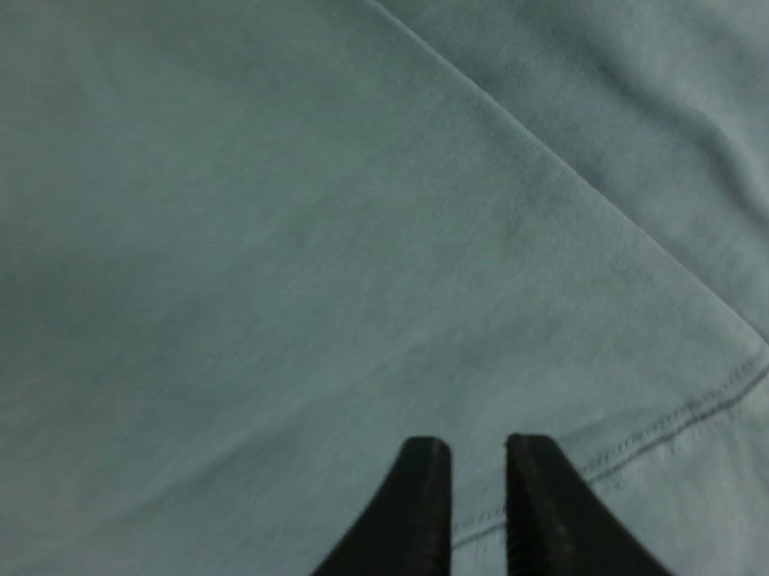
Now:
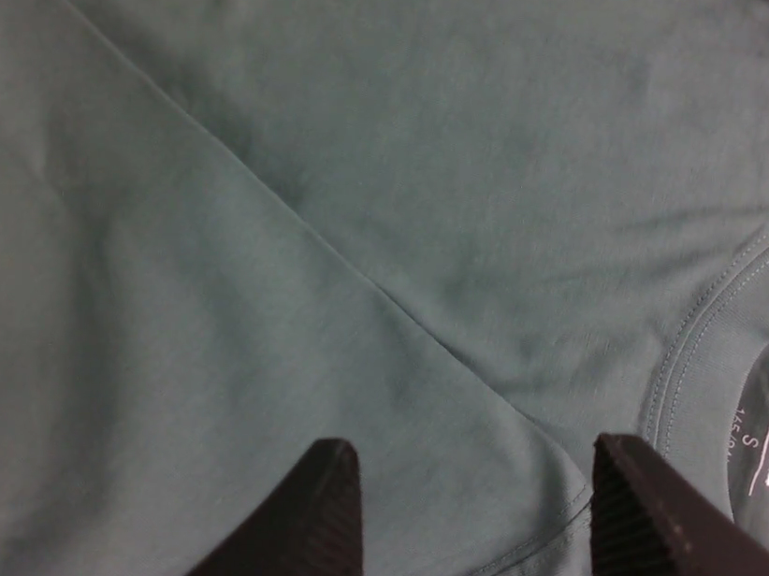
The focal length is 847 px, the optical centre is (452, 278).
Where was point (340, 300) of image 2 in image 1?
[607, 73]
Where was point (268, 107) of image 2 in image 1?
out of view
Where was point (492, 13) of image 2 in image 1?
out of view
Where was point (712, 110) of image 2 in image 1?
out of view
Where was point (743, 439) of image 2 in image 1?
out of view
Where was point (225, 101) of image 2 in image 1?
out of view
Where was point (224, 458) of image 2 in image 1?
[431, 222]
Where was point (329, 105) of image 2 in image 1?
out of view
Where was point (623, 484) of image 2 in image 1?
on the gripper
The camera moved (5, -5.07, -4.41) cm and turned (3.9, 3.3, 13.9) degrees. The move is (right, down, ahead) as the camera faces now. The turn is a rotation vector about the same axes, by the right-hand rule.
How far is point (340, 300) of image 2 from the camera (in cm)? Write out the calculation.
In image 1: (607, 73)
Lens distortion: small
With the camera's turn undone = (607, 73) rotated by (-3.9, -3.3, -13.9) degrees = (510, 109)
Shift in y = 109 − 300 = -191 px
Pixels from centre = 109 − 278 = -169 px
Depth = (focal length × move down − pixels from centre × move ahead) ÷ shift = (847 × (-5.07) − (-169) × (-4.41)) ÷ (-191) = (-4294.29 − 745.29) ÷ (-191) = -5039.58 ÷ (-191) = 26.4 cm
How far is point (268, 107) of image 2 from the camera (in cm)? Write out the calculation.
In image 1: out of view, so can't triangulate
Depth by eye ≈ 26.2 cm
